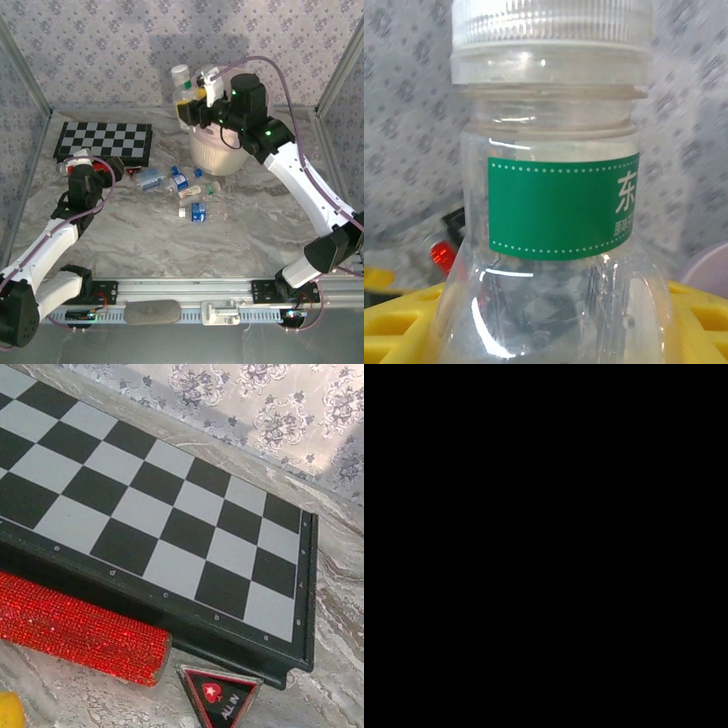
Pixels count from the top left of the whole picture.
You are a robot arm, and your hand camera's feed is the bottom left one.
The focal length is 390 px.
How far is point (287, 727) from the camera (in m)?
0.293
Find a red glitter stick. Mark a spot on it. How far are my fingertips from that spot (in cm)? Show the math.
Where the fingertips would meet: pixel (214, 712), depth ≈ 9.3 cm
Red glitter stick: pixel (17, 610), depth ≈ 22.6 cm
Forward = object depth − fingertip depth = 22.6 − 9.3 = 13.3 cm
Right of the fingertips ≈ -11.4 cm
Down from the fingertips ≈ -0.9 cm
Straight-line distance = √(forward² + right² + down²) = √(13.3² + (-11.4)² + (-0.9)²) = 17.5 cm
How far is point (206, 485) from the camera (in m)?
0.357
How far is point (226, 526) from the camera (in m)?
0.336
